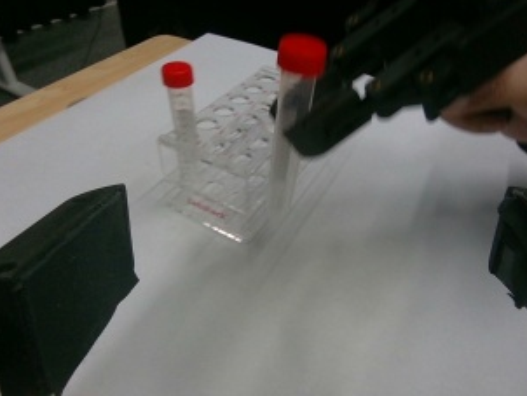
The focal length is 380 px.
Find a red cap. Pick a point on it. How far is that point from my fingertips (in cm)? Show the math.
Where the fingertips would meet: pixel (310, 208), depth ~ 11.2 cm
Red cap: pixel (302, 47), depth ~ 15.9 cm
Ahead = object depth - fingertip depth = 15.9 - 11.2 = 4.7 cm
Right of the fingertips ~ 0.1 cm
Down from the fingertips ~ -6.5 cm
Distance = sqrt(ahead**2 + right**2 + down**2) = sqrt(4.7**2 + 0.1**2 + (-6.5)**2) = 8.0 cm
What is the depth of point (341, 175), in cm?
37.7
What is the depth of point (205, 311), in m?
0.26
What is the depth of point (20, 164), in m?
0.36
